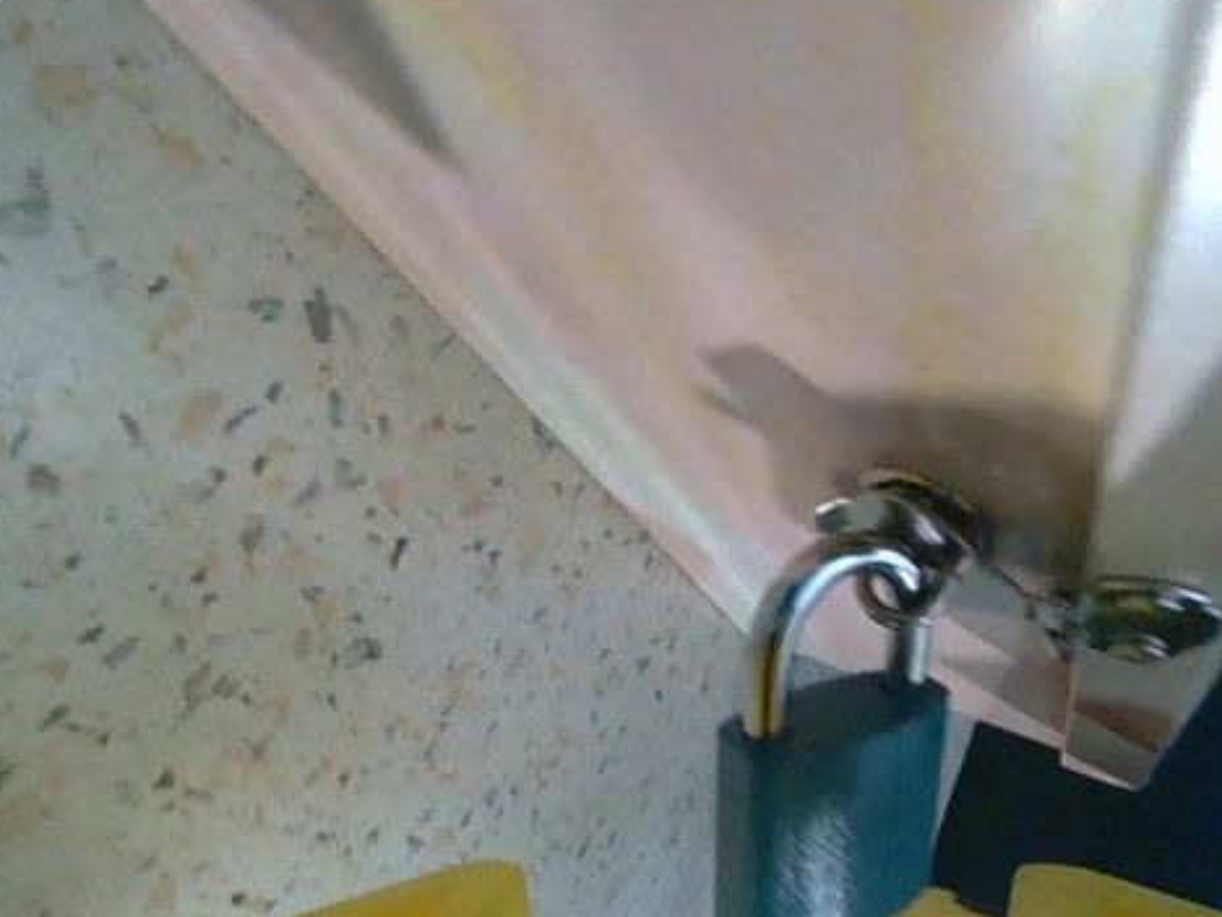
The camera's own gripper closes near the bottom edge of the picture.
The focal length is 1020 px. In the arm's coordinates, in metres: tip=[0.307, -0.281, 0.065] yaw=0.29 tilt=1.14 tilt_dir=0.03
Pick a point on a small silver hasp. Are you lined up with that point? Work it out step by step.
Small silver hasp: at (923, 553)
Going straight down, the gripper lands at: (766, 915)
Offset right in the image: about 0.021 m
Offset up in the image: about 0.030 m
Image right, in the arm's axes = (cos(yaw), sin(yaw)) = (cos(0.29), sin(0.29)) = (0.958, 0.286)
Image up, in the arm's axes = (-sin(yaw), cos(yaw)) = (-0.286, 0.958)
Move = offset right * image right + offset up * image up = 0.021 * (0.958, 0.286) + 0.030 * (-0.286, 0.958) = (0.012, 0.035) m
Target = tip + move = (0.307, -0.281) + (0.012, 0.035) = (0.319, -0.246) m
Length of the move = sqrt(0.012^2 + 0.035^2) = 0.037 m
Lined up (within 0.02 m)? 0.037 >= 0.02, so no
